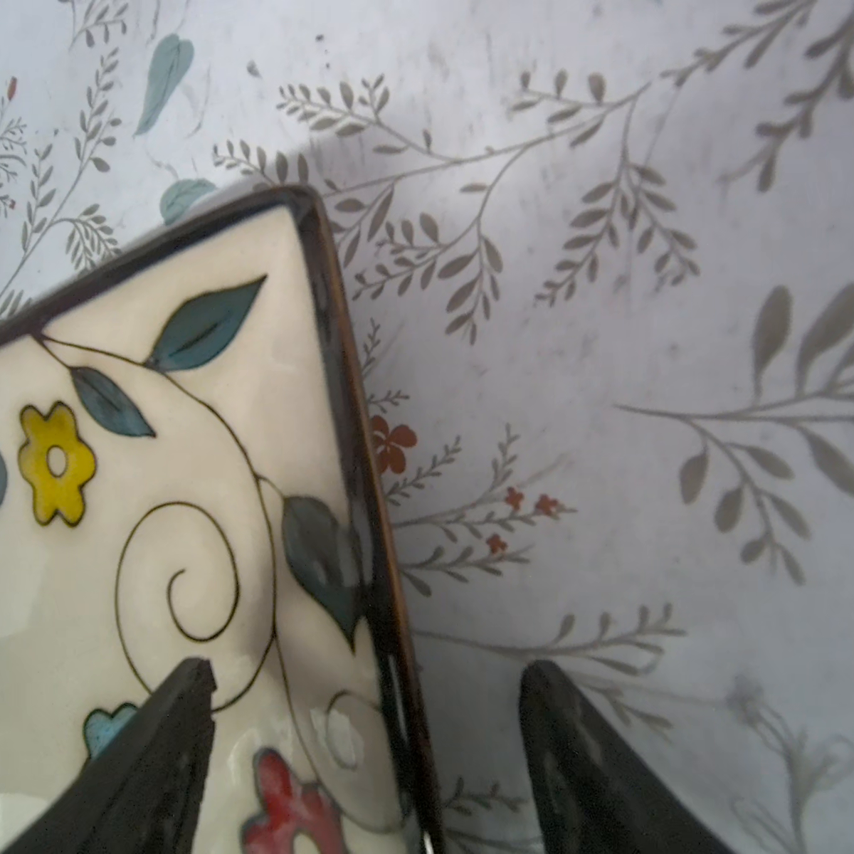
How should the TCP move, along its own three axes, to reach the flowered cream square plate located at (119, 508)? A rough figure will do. Should be 64 mm left, 10 mm up and 41 mm forward.
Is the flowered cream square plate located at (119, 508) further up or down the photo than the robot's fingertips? In the photo, the flowered cream square plate located at (119, 508) appears further up.
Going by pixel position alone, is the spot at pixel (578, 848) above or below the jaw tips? The spot at pixel (578, 848) appears below the jaw tips in the photo.
